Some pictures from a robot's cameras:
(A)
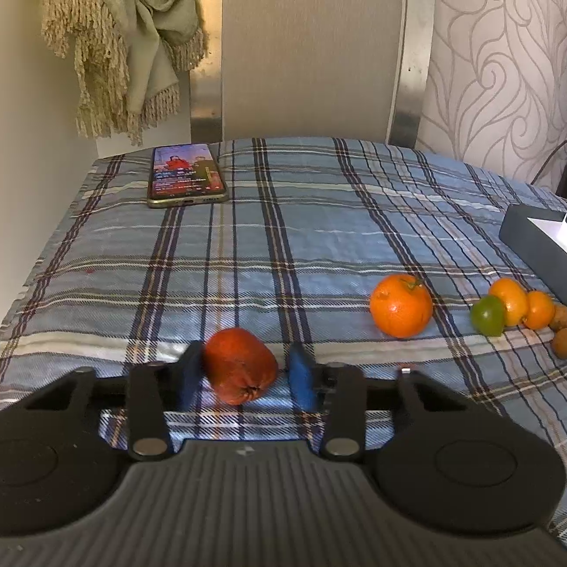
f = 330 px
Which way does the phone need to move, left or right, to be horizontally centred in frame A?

right

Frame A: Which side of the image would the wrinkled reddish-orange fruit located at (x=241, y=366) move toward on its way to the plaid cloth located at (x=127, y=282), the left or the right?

left

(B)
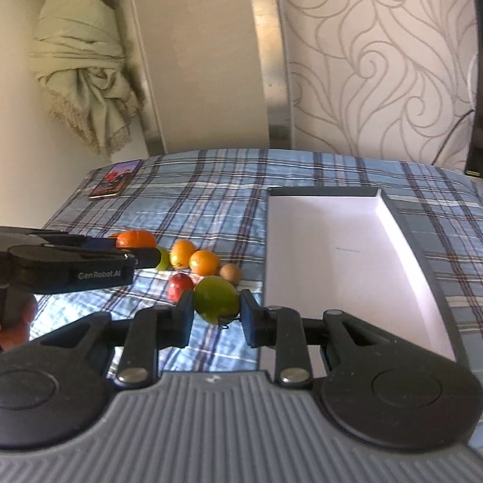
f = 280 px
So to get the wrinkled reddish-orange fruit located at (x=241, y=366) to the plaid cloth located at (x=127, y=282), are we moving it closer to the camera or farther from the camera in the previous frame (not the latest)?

farther

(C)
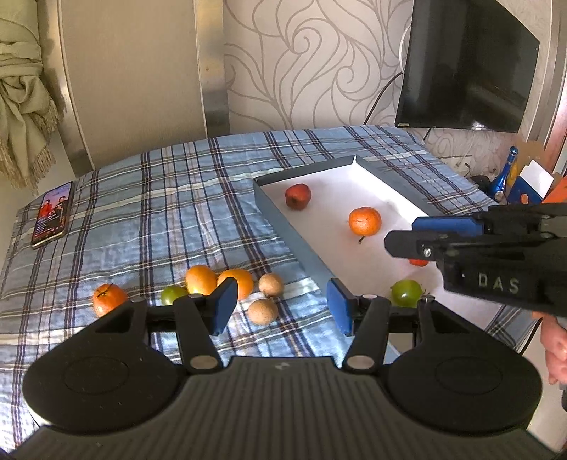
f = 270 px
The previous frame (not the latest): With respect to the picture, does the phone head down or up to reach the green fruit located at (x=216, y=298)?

down

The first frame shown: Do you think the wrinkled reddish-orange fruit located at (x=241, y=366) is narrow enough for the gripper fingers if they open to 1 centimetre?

No.

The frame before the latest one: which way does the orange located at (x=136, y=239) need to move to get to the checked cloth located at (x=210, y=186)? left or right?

right

